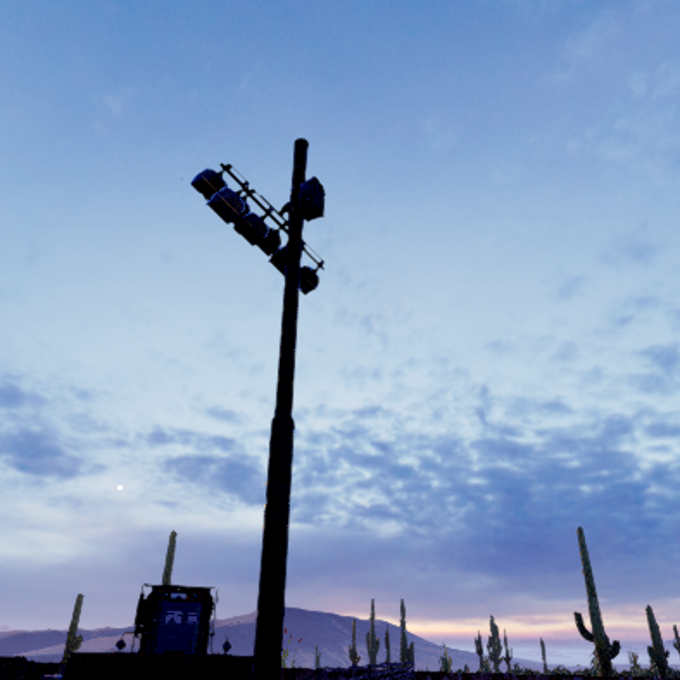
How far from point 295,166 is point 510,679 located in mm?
19836

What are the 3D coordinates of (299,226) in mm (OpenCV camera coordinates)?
(-720, -1936, 9611)

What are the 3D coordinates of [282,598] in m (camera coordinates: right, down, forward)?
(-0.72, 3.17, 6.62)

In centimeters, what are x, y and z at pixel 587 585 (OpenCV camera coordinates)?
(1409, 1408, 3117)

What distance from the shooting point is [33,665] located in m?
23.2

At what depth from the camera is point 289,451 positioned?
7550mm

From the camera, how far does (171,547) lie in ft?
109

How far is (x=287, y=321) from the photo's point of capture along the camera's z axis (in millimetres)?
8603

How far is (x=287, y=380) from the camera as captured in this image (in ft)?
26.6

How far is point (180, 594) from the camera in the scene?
14.1 m

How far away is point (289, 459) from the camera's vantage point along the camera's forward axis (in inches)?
295

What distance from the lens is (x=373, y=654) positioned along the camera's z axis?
74.3 m

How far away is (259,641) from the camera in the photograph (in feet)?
20.8
